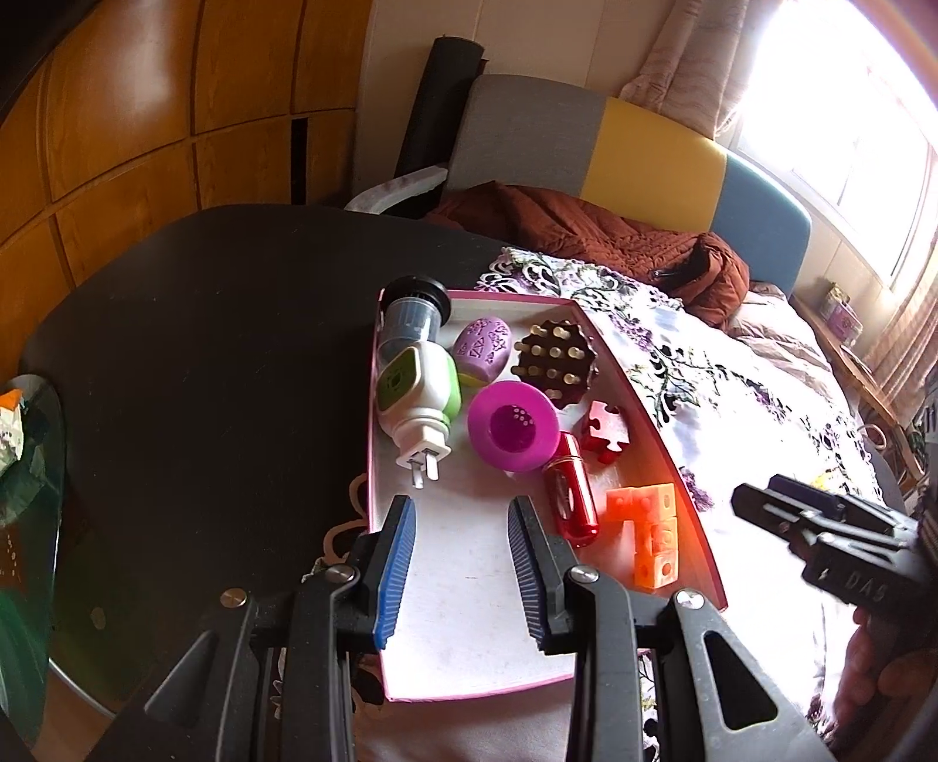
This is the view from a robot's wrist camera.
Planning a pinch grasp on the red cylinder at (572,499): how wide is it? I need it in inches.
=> Approx. 1.0 inches.
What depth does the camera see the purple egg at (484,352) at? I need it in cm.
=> Approx. 25.8 centimetres.
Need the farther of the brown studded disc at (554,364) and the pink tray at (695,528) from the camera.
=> The brown studded disc.
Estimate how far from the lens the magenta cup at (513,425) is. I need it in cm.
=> Approx. 21.5 centimetres.
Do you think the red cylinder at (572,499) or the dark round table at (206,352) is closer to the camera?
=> The red cylinder.
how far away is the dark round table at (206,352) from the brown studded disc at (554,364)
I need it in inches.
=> Approx. 11.6 inches.
